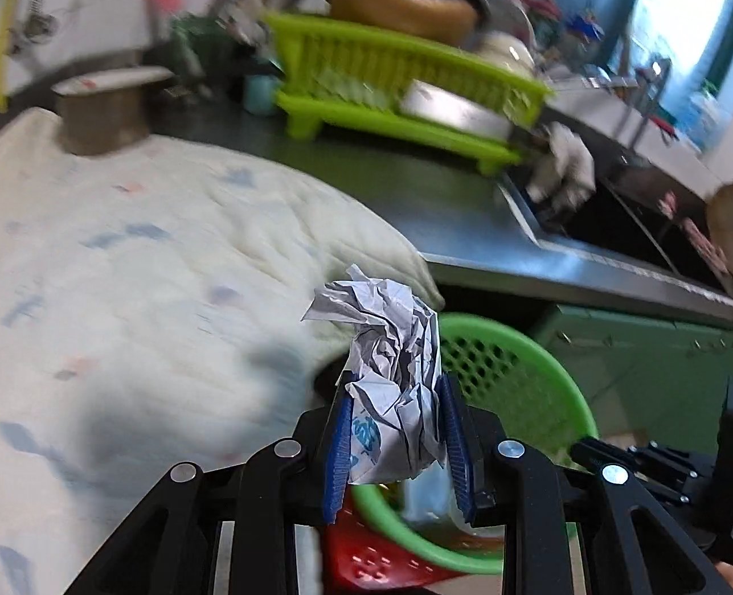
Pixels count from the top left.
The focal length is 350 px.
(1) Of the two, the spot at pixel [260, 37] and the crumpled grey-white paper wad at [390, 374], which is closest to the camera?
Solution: crumpled grey-white paper wad at [390, 374]
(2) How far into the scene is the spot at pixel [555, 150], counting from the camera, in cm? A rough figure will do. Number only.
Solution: 40
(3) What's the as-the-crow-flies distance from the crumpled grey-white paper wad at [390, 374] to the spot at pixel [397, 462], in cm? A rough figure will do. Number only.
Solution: 3
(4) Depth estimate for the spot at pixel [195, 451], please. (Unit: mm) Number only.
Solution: 166
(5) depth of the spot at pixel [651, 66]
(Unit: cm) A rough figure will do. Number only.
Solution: 58
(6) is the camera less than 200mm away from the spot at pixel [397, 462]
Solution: Yes.
